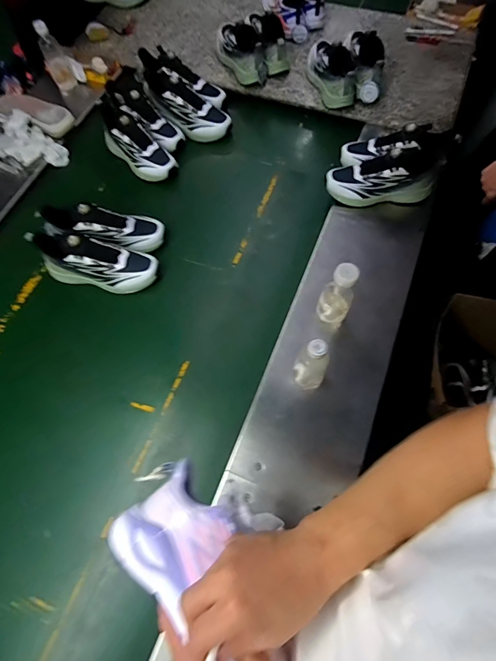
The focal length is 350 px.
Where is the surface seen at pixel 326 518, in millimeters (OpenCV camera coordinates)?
(71, 169, 317)

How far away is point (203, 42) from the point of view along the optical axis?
45.34 inches

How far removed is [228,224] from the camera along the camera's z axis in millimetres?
922

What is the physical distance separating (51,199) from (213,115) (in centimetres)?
51.8

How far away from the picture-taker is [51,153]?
1.005 m

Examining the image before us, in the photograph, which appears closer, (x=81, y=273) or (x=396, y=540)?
(x=396, y=540)

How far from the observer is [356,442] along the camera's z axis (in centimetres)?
69.3

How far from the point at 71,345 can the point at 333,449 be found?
0.637 metres

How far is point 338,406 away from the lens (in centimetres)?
71.3

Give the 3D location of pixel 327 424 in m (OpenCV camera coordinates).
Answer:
(0.160, 0.189, 0.710)

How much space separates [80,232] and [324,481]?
0.756 meters

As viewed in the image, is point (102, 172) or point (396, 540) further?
point (102, 172)

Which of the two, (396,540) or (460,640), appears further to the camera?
(396,540)

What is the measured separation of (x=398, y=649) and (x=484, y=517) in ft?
0.335

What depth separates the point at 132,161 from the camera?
0.977 m

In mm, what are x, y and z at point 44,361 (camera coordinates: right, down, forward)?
(-479, 74, 828)

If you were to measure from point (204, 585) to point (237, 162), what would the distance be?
0.995 metres

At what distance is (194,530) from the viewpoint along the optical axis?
371 mm

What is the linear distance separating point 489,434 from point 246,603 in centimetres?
24.5

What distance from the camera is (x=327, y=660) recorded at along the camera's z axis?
283 mm

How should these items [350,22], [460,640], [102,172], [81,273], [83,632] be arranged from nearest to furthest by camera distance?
[460,640] → [83,632] → [81,273] → [102,172] → [350,22]

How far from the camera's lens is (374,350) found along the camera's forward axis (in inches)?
29.86

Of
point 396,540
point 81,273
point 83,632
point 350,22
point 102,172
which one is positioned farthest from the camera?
point 350,22
